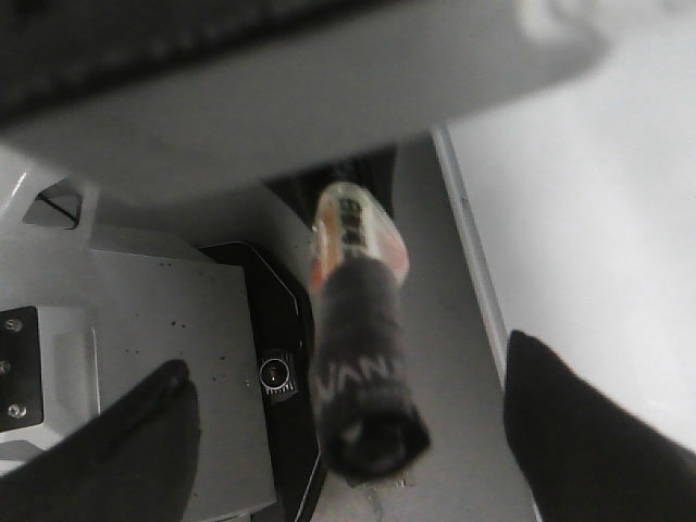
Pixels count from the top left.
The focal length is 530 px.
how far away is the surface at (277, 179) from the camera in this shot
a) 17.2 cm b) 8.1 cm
a

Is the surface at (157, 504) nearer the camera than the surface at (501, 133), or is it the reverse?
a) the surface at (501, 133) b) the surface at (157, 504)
b

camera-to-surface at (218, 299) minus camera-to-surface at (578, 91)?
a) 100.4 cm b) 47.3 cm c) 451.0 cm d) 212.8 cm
b

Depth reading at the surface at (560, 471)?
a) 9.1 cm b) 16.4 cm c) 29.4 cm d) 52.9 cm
a

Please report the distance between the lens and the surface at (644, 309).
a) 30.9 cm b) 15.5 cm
a

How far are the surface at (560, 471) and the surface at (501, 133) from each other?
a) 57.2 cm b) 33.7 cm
b

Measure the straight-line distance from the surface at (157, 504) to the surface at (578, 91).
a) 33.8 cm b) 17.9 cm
a

